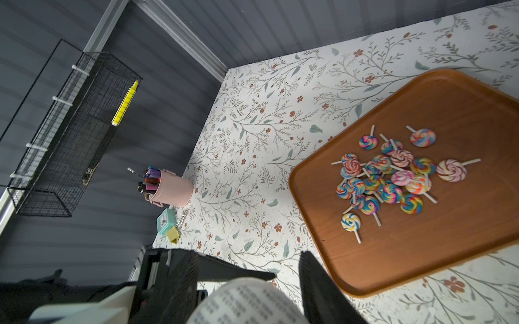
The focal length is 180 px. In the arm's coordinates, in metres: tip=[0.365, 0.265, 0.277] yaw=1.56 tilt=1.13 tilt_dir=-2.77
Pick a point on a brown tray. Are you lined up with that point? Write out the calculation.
Brown tray: pixel (419, 244)
Spot straight below the gripper: (358, 271)
Gap right in the picture: about 0.081 m
Gap up in the picture: about 0.029 m
Picture right, in the arm's axes = (cos(yaw), sin(yaw)) = (cos(1.56), sin(1.56)) = (0.011, 1.000)
Picture up, in the arm's axes = (-sin(yaw), cos(yaw)) = (-1.000, 0.011)
Move = gap right * picture right + gap up * picture up = 0.081 * (0.011, 1.000) + 0.029 * (-1.000, 0.011) = (-0.028, 0.081) m
Goal = tip + move = (0.365, 0.265) + (-0.028, 0.081) = (0.337, 0.346) m
Length of the move = sqrt((-0.028)^2 + 0.081^2) = 0.086 m
Lined up (within 0.02 m)? 0.086 >= 0.02, so no
